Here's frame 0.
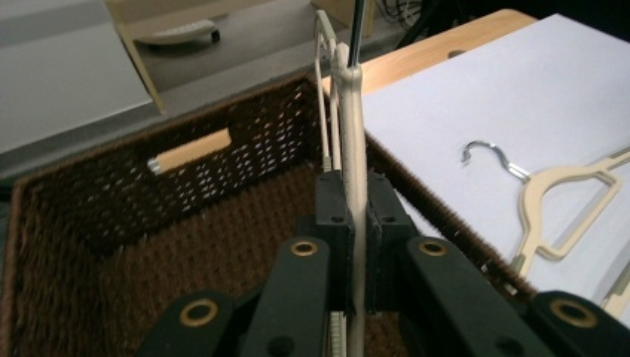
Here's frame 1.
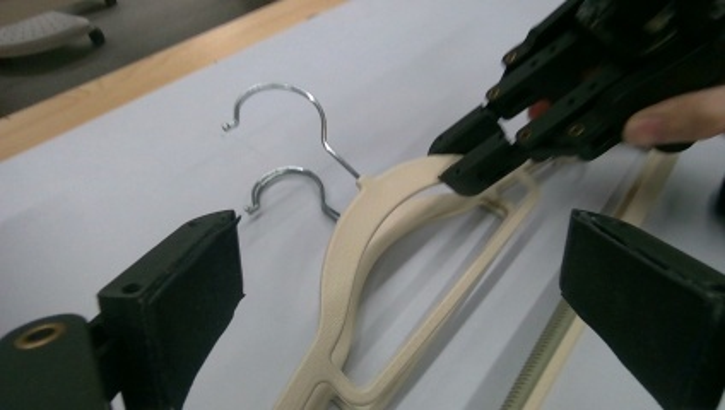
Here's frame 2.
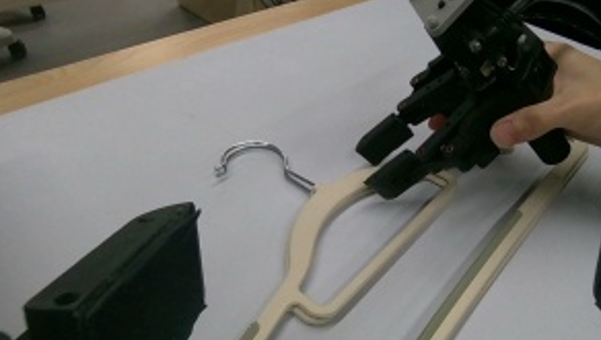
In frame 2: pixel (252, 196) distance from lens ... 319 mm.
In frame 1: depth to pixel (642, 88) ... 147 mm.
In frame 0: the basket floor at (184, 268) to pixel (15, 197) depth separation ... 83 mm.
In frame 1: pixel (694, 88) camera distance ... 144 mm.
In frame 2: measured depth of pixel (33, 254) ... 282 mm.
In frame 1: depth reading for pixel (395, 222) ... 238 mm.
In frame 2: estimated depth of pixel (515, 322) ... 236 mm.
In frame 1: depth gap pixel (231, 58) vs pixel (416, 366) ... 170 mm.
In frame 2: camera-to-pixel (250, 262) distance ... 274 mm.
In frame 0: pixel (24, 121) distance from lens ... 1125 mm.
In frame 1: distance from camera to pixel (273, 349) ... 197 mm.
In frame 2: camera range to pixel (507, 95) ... 249 mm.
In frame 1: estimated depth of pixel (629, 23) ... 157 mm.
